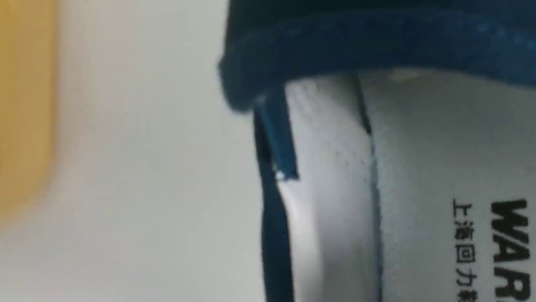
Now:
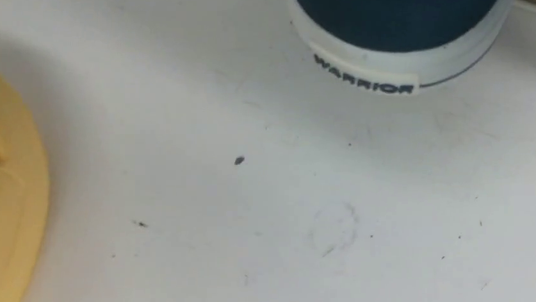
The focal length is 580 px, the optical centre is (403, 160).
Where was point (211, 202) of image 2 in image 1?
out of view
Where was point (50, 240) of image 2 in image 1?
out of view
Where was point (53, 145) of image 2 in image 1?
out of view
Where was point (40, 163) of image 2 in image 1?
out of view
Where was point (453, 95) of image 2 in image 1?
out of view
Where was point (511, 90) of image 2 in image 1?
out of view
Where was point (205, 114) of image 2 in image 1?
out of view
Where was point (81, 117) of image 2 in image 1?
out of view
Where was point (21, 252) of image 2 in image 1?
out of view
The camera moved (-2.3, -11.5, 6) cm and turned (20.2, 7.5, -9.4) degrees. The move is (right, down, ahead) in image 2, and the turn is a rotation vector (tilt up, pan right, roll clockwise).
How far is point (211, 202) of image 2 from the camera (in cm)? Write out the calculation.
Same point in image 1: out of view, so can't triangulate
Depth by eye ~ 25.5 cm
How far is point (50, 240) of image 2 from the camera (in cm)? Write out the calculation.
Same point in image 1: out of view, so can't triangulate
Depth by eye ~ 25.5 cm
